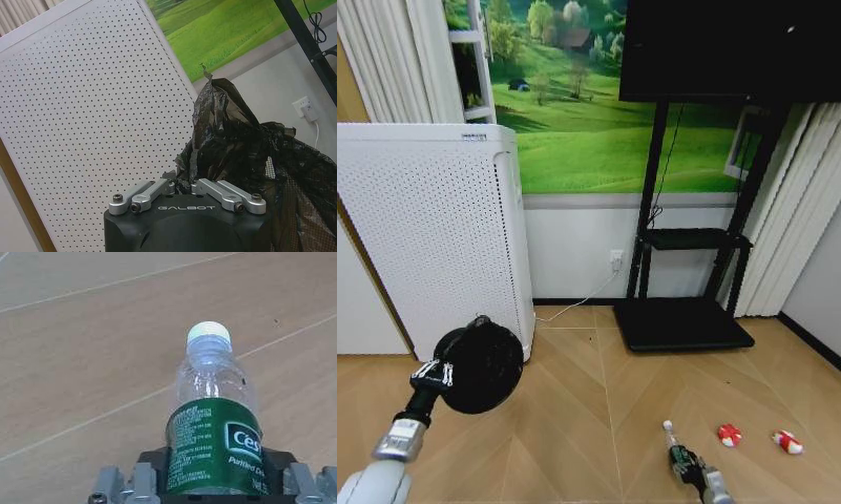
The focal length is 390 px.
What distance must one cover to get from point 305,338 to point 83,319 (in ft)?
0.669

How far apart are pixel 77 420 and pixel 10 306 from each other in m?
0.138

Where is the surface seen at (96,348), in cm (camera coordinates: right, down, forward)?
(-5.8, -2.4, 32.4)

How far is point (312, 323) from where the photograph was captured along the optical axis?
1.261ft

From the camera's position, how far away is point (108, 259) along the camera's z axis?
42.1 centimetres

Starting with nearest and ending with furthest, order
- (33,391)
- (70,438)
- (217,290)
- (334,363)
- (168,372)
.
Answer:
(70,438), (33,391), (168,372), (334,363), (217,290)

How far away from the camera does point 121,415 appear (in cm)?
28.1

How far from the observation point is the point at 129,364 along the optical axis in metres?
0.316

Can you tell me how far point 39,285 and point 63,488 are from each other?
21.1 cm

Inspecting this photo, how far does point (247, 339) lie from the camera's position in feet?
1.160

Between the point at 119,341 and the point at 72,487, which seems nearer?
the point at 72,487

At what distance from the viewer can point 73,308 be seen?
35.7cm

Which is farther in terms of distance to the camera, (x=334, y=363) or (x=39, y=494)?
(x=334, y=363)

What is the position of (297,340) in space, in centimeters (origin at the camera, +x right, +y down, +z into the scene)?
(12.1, -3.5, 36.1)

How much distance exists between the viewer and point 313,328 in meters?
0.376

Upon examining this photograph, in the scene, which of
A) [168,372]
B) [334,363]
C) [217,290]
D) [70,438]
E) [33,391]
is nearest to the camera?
[70,438]

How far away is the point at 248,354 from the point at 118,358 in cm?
11.1

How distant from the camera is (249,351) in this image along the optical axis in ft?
1.124

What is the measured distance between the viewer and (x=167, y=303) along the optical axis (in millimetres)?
378

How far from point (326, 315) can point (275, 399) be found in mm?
144

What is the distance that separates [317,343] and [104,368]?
19.7 cm

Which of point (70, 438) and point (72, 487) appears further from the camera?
point (70, 438)

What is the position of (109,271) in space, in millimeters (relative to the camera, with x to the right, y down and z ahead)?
(-60, -109, 404)
